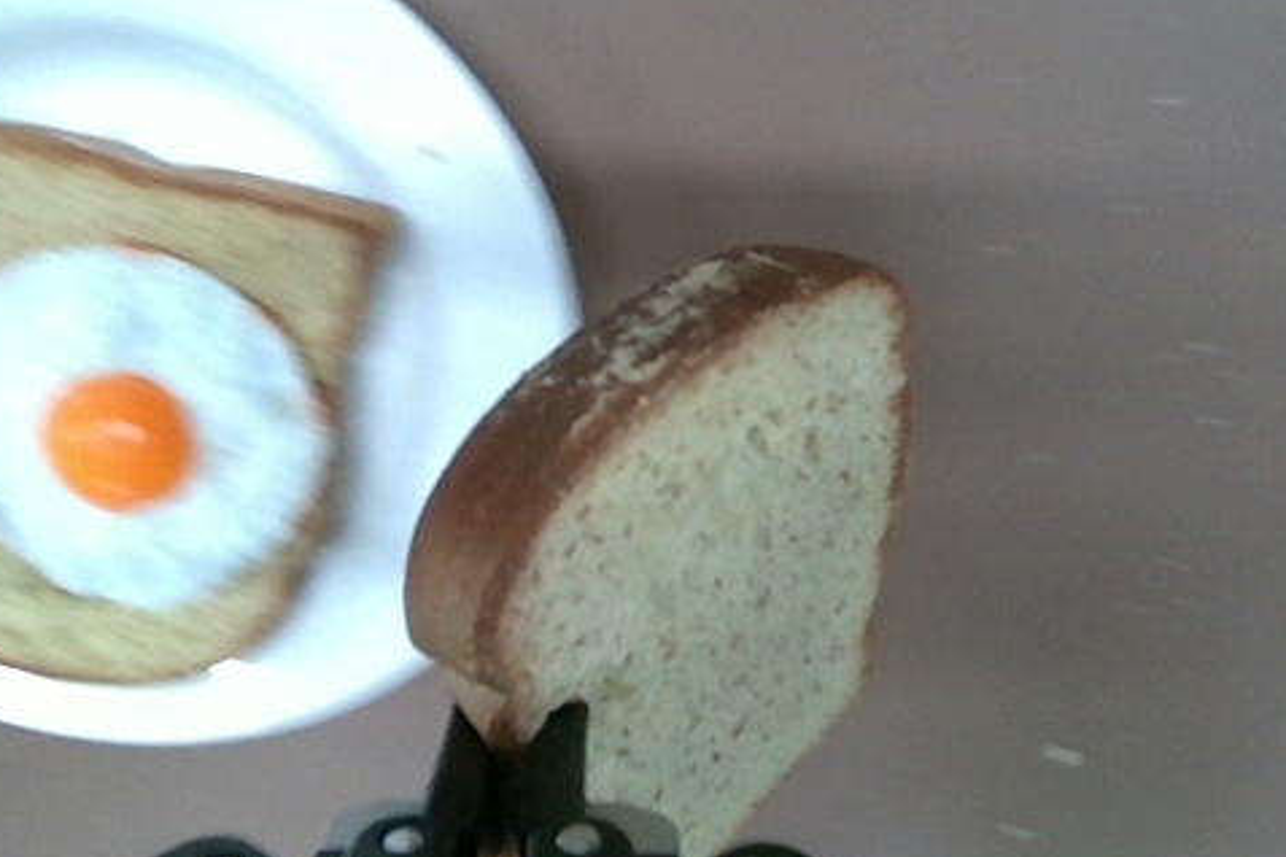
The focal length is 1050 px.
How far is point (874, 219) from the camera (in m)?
0.285
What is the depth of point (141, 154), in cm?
24.5
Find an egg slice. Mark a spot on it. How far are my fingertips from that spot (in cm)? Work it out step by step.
Where the fingertips would meet: at (523, 764), depth ≈ 16.4 cm
Egg slice: at (133, 427), depth ≈ 24.5 cm
Ahead = object depth - fingertip depth = 24.5 - 16.4 = 8.1 cm
Right of the fingertips ≈ -9.7 cm
Down from the fingertips ≈ -5.0 cm
Distance = sqrt(ahead^2 + right^2 + down^2) = sqrt(8.1^2 + (-9.7)^2 + (-5.0)^2) = 13.6 cm
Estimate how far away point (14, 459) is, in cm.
25.0
